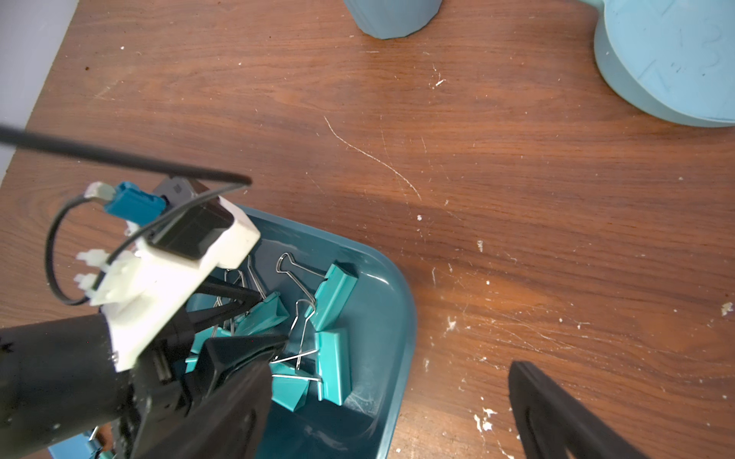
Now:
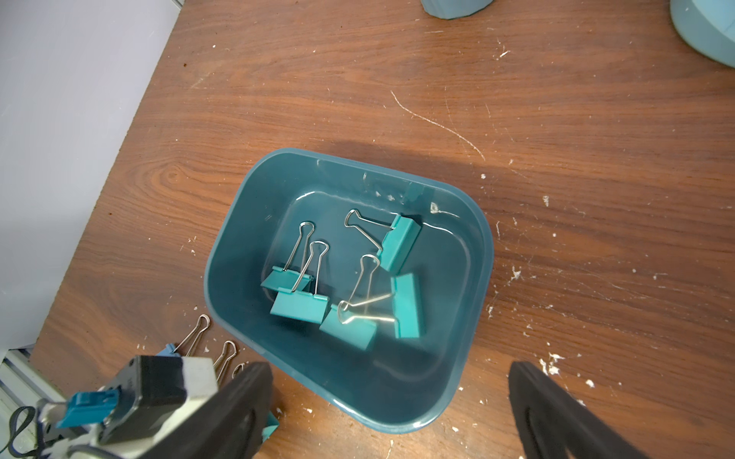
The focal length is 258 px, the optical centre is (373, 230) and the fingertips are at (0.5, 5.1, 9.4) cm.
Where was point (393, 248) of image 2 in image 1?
[327, 301]
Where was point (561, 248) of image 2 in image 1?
[494, 297]
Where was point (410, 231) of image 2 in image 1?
[344, 284]
